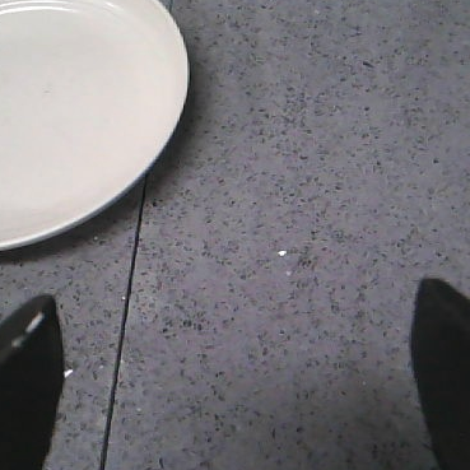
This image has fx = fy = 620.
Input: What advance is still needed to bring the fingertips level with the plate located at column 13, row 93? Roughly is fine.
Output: 25 centimeters along the approach axis.
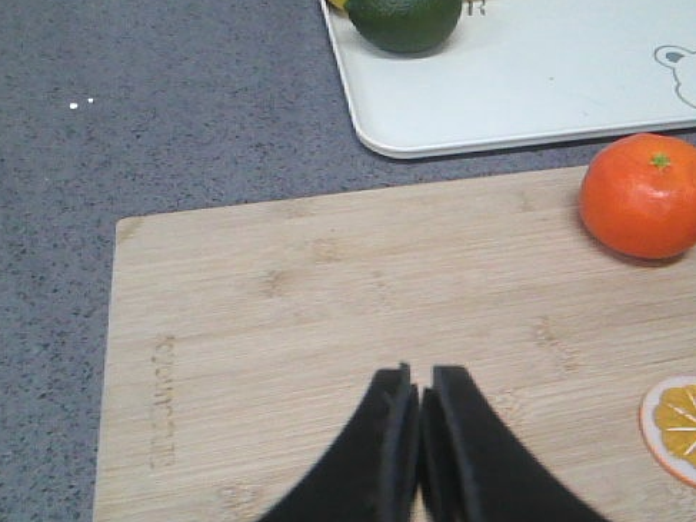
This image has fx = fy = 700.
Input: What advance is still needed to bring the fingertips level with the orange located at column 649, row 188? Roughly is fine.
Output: 25 centimeters along the approach axis.
